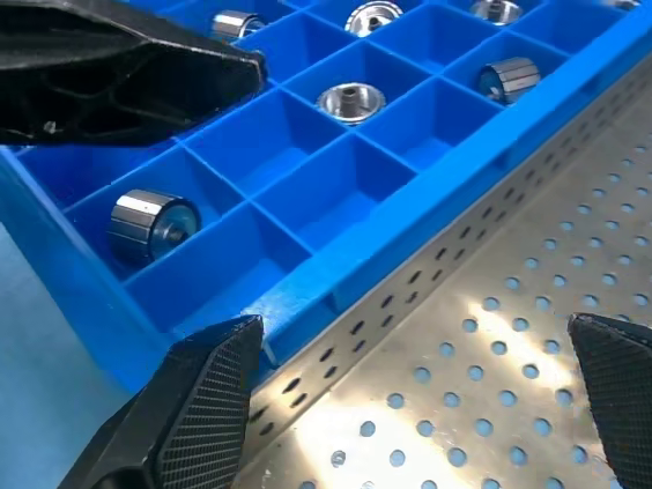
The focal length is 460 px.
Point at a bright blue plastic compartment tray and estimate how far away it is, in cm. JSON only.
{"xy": [315, 205], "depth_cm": 21.8}
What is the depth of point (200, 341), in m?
0.080
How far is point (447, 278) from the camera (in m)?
0.214
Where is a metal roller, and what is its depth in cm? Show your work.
Pixel: (150, 222)
Edges: (110, 244), (185, 199)
Span in pixels = √((185 − 110)² + (244 − 199)²) = 87 px
Physical span ≈ 3.6 cm
Distance from the camera = focal length × physical span / span in pixels = 460 × 3.6 / 87 = 19.0 cm
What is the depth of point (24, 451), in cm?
17.7
